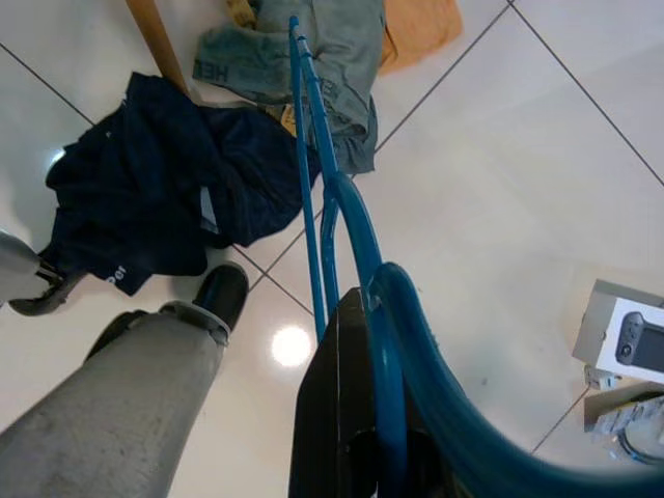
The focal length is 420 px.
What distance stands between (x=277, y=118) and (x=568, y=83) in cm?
48.3

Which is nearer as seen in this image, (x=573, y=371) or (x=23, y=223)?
(x=23, y=223)

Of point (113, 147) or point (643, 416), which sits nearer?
point (113, 147)

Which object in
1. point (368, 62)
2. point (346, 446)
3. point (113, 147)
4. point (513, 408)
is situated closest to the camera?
point (346, 446)

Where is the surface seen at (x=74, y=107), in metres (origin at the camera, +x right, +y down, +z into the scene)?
(-0.360, -0.189, 0.591)

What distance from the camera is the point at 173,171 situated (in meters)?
0.546

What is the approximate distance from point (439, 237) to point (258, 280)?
298mm

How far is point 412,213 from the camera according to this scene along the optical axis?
67.2 centimetres

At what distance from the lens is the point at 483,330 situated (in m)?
0.718

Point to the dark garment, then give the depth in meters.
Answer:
(156, 196), 0.532 meters

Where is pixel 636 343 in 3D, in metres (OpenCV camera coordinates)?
(0.517, 0.173, 0.699)

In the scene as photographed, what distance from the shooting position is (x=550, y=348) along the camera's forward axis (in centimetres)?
74.1

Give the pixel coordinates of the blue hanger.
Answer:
(332,222)

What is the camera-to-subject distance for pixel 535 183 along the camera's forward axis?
70.0 centimetres

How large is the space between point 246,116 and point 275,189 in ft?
0.353

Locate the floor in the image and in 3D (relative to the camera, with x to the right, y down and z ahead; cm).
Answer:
(541,188), at (35.6, -8.9, 70.3)

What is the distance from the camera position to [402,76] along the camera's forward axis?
64.3 centimetres

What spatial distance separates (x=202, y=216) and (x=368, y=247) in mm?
527

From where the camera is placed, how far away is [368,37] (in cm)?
60.3

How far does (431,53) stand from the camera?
647mm
